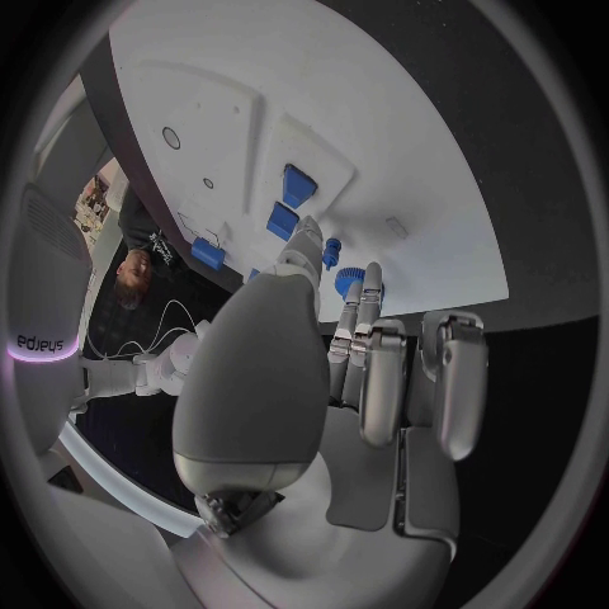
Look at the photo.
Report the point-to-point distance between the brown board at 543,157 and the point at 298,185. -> Can't see any brown board.
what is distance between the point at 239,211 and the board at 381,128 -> 0.146 m.
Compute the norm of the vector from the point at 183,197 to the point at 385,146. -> 0.244 m.
